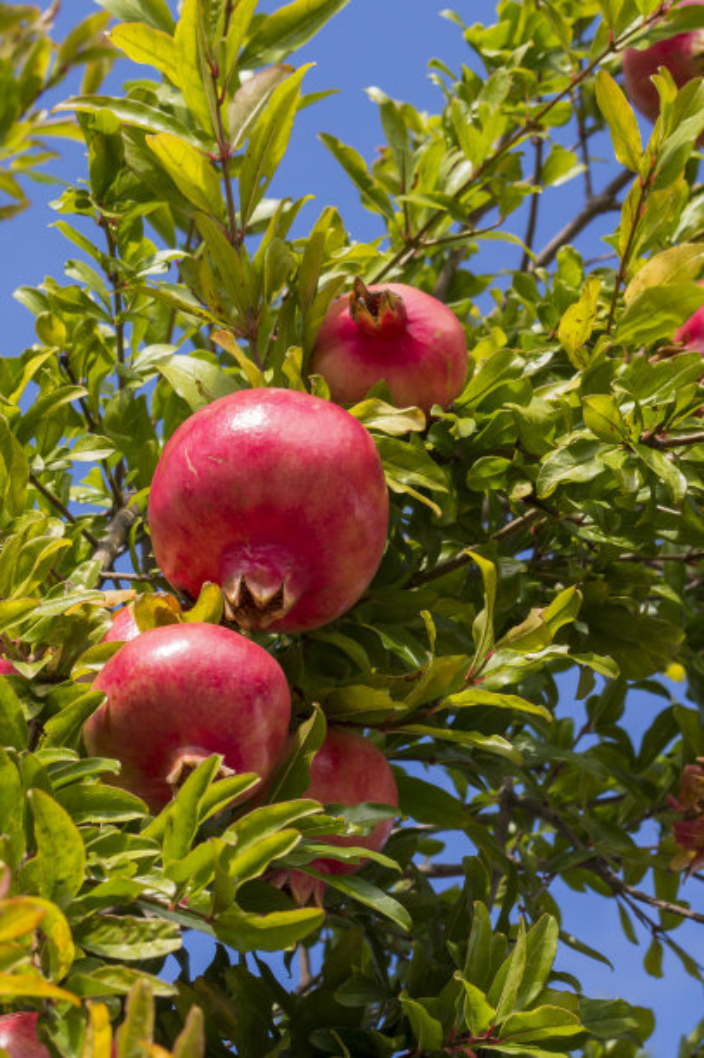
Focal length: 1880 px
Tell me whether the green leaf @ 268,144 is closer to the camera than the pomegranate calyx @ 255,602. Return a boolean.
False

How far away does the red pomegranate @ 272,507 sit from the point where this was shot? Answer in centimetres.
Approx. 66.8 centimetres

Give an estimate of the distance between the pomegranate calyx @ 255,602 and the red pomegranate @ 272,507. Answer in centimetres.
Approx. 3.5 centimetres

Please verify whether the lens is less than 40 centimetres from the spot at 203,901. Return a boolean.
False

